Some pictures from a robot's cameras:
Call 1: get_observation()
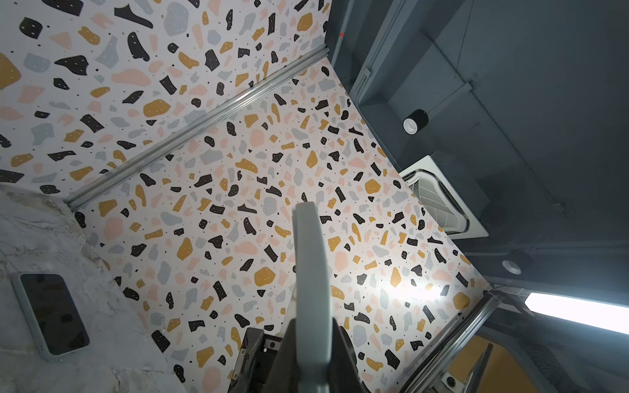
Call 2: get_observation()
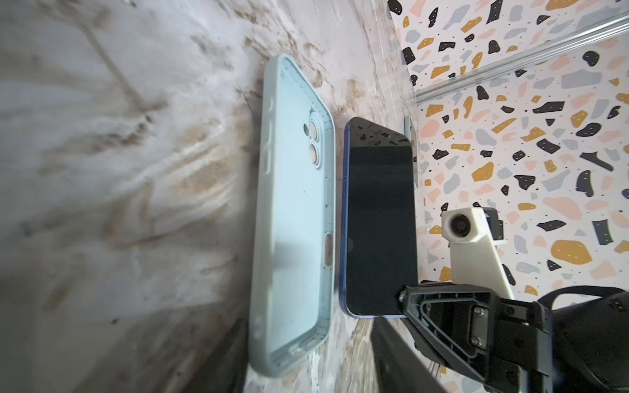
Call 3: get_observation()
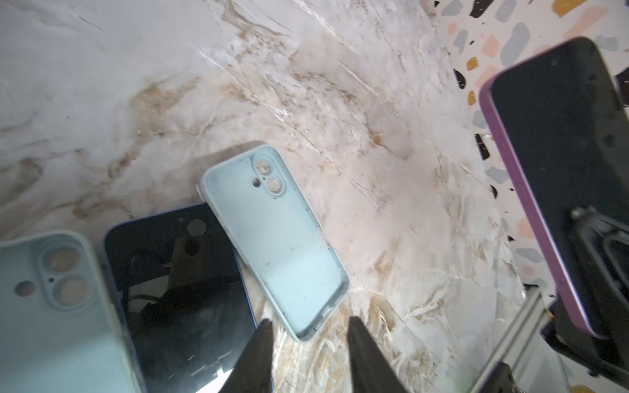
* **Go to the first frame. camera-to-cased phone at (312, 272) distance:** 3 in.
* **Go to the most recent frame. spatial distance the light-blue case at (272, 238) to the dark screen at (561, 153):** 7 in.
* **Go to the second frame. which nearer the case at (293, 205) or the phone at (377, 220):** The case.
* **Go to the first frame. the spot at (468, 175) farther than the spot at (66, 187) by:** 66 in.
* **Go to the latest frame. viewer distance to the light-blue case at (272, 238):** 8 in.
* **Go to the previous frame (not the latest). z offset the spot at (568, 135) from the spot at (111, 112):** 19 in.
